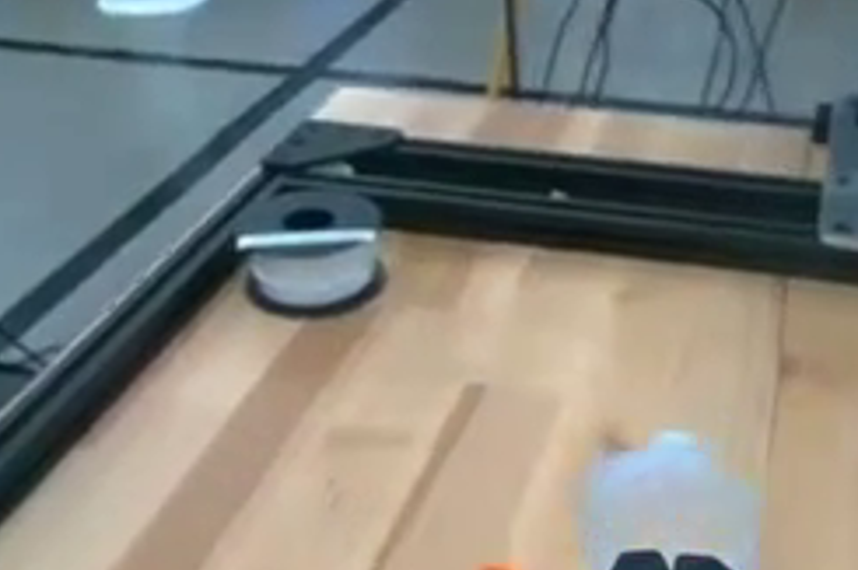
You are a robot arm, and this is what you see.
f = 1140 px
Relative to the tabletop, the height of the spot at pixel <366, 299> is 0 millimeters.
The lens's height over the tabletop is 288 millimeters.
